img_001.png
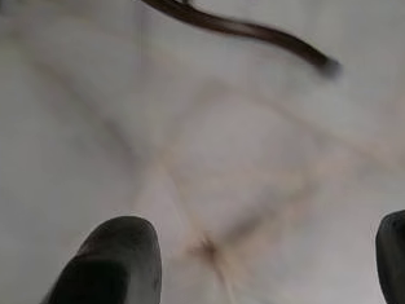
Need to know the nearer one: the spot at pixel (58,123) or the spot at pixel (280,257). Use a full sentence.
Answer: Checking the spot at pixel (58,123) against the spot at pixel (280,257), the one with less depth is the spot at pixel (280,257).
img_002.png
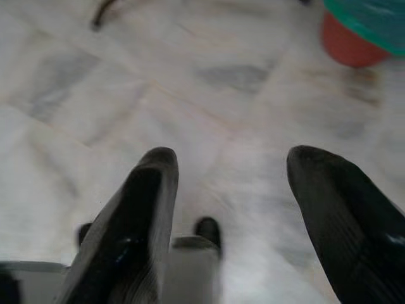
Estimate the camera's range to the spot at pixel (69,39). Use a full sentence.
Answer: The distance from the camera to the spot at pixel (69,39) comes out to 82.0 centimeters.
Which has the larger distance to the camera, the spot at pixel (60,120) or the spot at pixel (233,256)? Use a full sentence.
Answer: Given the spot at pixel (60,120) and the spot at pixel (233,256), the farther one from the lens is the spot at pixel (60,120).
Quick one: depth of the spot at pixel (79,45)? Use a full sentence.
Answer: In this image, the depth of the spot at pixel (79,45) is roughly 81.3 centimeters.
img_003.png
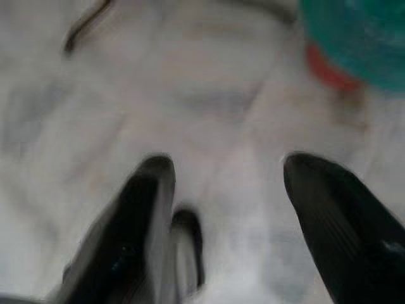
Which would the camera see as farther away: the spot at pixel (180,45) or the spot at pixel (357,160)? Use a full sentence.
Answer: Depth comparison of the spot at pixel (180,45) and the spot at pixel (357,160): the farther is the spot at pixel (180,45).
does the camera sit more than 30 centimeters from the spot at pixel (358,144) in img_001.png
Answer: yep
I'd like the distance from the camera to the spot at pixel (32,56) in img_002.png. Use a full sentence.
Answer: Measured from the camera, the spot at pixel (32,56) in img_002.png is 81.9 centimeters away.
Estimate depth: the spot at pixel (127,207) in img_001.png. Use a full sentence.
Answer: Seen from the camera, the spot at pixel (127,207) in img_001.png lies at a depth of 70.2 centimeters.
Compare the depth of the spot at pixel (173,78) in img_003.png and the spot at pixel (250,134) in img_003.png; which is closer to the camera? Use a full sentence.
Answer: Looking at the spot at pixel (173,78) in img_003.png and the spot at pixel (250,134) in img_003.png, the camera sits closer to the spot at pixel (250,134) in img_003.png.
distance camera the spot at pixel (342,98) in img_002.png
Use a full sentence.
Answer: By my estimate, the spot at pixel (342,98) in img_002.png is 76.3 centimeters from the camera.
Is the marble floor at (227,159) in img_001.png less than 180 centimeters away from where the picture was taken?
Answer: yep
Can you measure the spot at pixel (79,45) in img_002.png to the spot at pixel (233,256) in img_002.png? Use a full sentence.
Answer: A straight line from the spot at pixel (79,45) in img_002.png to the spot at pixel (233,256) in img_002.png would be 78.3 centimeters long.
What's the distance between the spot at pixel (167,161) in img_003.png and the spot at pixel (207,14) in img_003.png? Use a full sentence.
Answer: The straight-line distance between the spot at pixel (167,161) in img_003.png and the spot at pixel (207,14) in img_003.png is 83.6 centimeters.
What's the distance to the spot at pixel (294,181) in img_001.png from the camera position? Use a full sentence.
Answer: From the lens, the spot at pixel (294,181) in img_001.png is about 69.0 centimeters away.
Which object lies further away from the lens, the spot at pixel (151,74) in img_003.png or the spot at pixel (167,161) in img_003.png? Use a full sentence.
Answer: Seen from the camera, of the spot at pixel (151,74) in img_003.png and the spot at pixel (167,161) in img_003.png the further one is the spot at pixel (151,74) in img_003.png.
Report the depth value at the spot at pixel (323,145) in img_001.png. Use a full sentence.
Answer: The z-distance from the camera to the spot at pixel (323,145) in img_001.png is 71.4 centimeters.
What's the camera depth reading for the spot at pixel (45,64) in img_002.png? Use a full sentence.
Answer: Measured from the camera, the spot at pixel (45,64) in img_002.png is 80.9 centimeters away.
